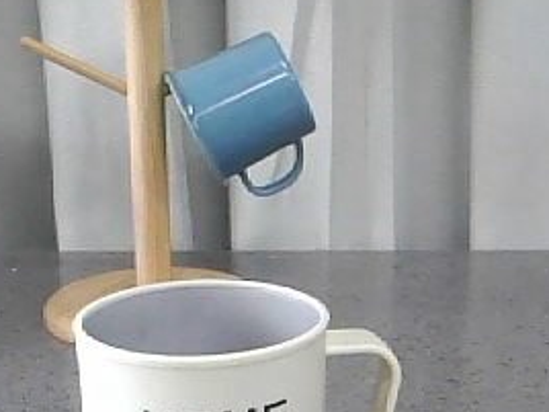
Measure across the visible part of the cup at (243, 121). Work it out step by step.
Real span: about 6.5 cm
Edge pixels: (201, 143), (302, 92)
Apparent span = sqrt((302 - 201)^2 + (143 - 92)^2) = 113 px
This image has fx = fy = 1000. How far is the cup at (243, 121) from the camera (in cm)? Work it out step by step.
Depth = focal length * real span / apparent span = 1000 * 6.5 / 113 = 57.5 cm
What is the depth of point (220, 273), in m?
0.663
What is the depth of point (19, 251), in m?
0.751
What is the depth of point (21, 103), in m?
0.766
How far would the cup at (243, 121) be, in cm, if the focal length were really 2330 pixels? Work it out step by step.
Depth = focal length * real span / apparent span = 2330 * 6.5 / 113 = 134.0 cm
